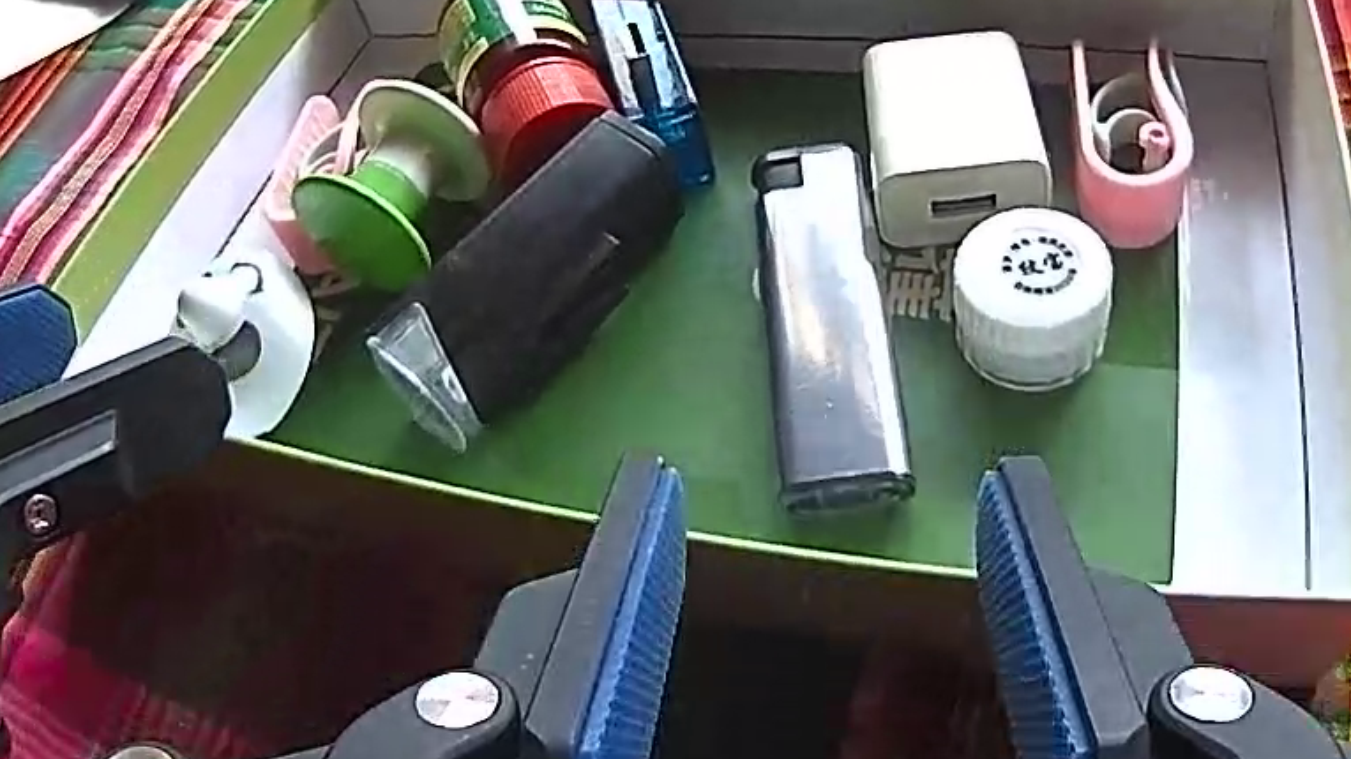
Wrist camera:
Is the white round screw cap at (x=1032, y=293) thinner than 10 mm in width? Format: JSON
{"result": false}
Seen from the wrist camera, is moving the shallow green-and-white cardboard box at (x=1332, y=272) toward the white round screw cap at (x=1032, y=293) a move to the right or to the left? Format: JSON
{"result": "left"}
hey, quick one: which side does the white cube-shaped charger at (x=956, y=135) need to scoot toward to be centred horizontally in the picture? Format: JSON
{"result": "left"}
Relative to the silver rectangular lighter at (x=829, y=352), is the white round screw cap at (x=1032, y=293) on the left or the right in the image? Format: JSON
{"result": "right"}
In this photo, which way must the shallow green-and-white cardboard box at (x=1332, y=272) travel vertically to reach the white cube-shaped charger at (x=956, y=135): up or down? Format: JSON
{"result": "up"}
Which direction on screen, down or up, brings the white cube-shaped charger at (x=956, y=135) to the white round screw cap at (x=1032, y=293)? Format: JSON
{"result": "down"}
